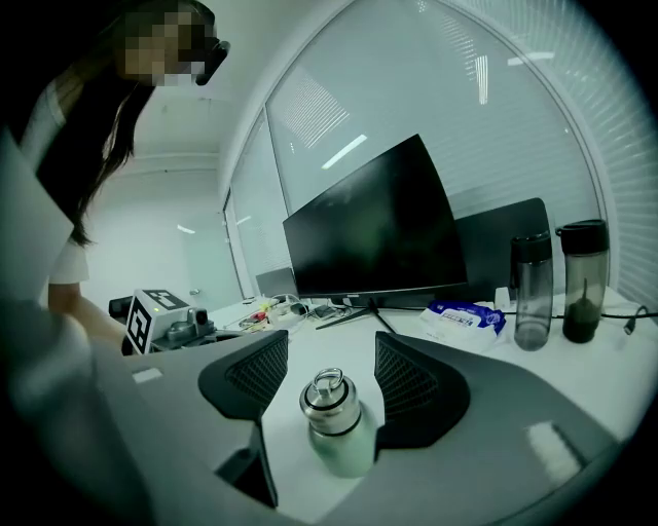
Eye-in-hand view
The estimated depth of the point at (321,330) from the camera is 52 cm.
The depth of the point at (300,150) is 75 cm.
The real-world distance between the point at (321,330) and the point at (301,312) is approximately 15 cm.
